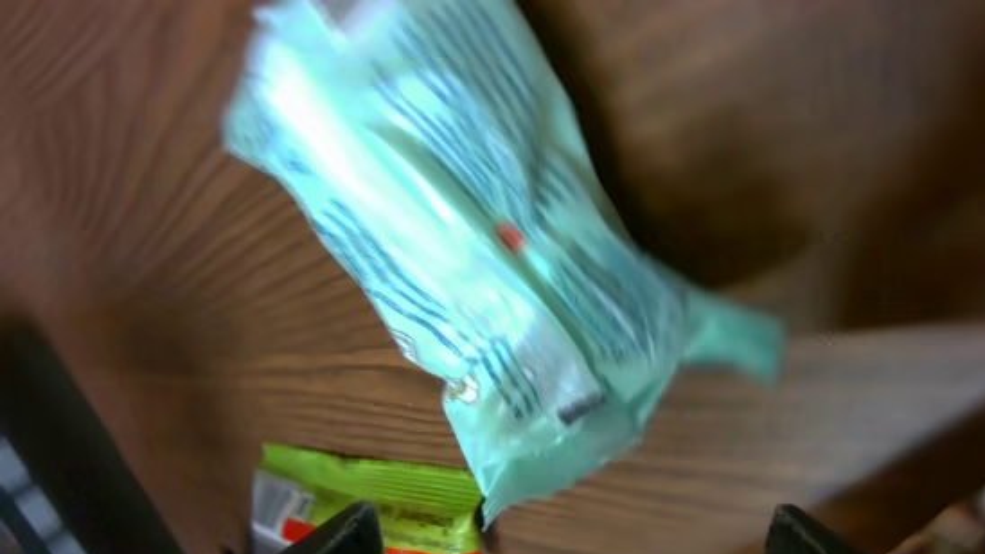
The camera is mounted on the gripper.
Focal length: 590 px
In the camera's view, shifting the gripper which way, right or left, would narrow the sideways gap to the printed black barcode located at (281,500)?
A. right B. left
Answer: B
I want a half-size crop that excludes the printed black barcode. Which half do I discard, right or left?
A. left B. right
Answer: A
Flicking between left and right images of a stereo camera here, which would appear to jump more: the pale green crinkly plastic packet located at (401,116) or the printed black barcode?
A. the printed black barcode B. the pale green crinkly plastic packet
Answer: B
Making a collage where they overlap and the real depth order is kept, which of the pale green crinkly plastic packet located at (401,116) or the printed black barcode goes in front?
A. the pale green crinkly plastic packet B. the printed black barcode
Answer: A
